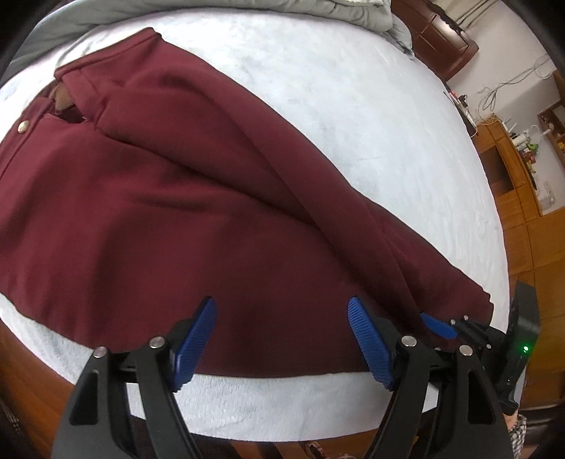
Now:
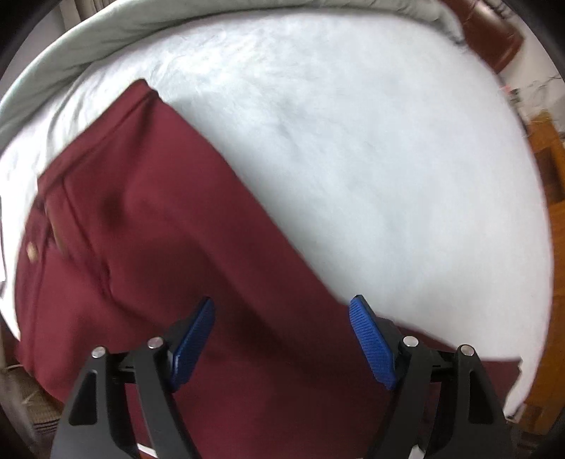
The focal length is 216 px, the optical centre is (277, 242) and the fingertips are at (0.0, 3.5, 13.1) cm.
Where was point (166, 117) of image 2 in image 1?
[167, 47]
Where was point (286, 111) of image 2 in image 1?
[247, 61]
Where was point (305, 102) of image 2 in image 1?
[261, 60]
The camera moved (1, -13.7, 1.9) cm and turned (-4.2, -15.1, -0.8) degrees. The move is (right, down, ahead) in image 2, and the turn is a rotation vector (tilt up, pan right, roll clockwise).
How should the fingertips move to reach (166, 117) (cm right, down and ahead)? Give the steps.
In image 1: (167, 47)
Lens distortion: too large to triangulate
Estimated depth: about 17.4 cm
Right of the camera: about -11.4 cm
Down from the camera: about -12.9 cm
Offset = (right, down, depth) - fingertips = (-11.4, -12.9, 17.4) - (0.0, 3.5, 13.1) = (-11.4, -16.4, 4.3) cm
Between the fingers? no
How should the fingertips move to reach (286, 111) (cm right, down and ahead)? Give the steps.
In image 1: (247, 61)
Lens distortion: too large to triangulate
Estimated depth: about 18.0 cm
Right of the camera: about 0.9 cm
Down from the camera: about -12.6 cm
Offset = (right, down, depth) - fingertips = (0.9, -12.6, 18.0) - (0.0, 3.5, 13.1) = (0.9, -16.1, 4.9) cm
Between the fingers? no
